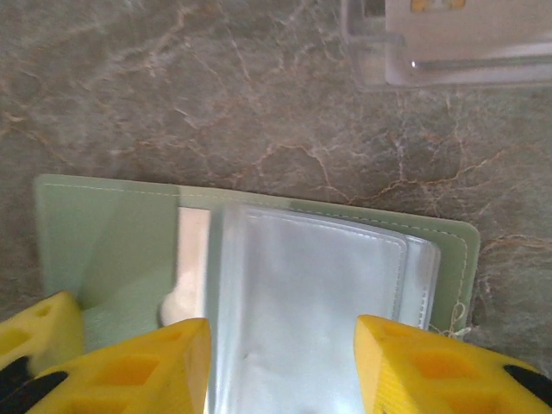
Is point (x=297, y=112) out past 20 centimetres from the camera? no
How far does point (x=429, y=239) lie from the point of view of this shot? roughly 10.5 centimetres
Quick check: how far is point (x=297, y=112) from point (x=367, y=353)? roughly 7.5 centimetres
Say which is more distant from the camera: point (x=172, y=197) or point (x=367, y=353). point (x=172, y=197)
between point (x=373, y=372) and point (x=345, y=336) which is further from camera point (x=345, y=336)
